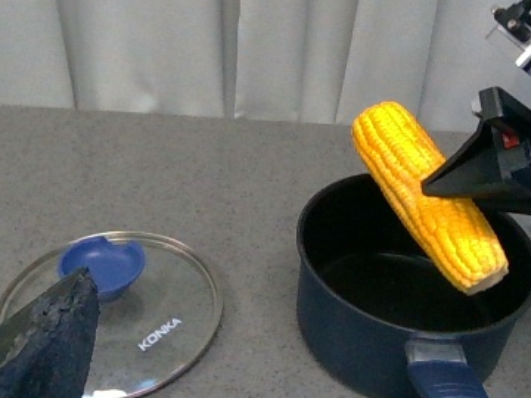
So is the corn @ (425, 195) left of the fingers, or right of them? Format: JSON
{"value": "right"}
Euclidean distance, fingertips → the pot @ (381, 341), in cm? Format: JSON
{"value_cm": 28.2}
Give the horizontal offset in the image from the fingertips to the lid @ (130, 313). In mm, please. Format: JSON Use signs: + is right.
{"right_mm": -130}
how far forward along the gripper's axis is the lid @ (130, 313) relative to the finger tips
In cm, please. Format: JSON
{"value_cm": 26.7}
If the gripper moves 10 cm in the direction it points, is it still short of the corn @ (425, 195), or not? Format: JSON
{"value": true}
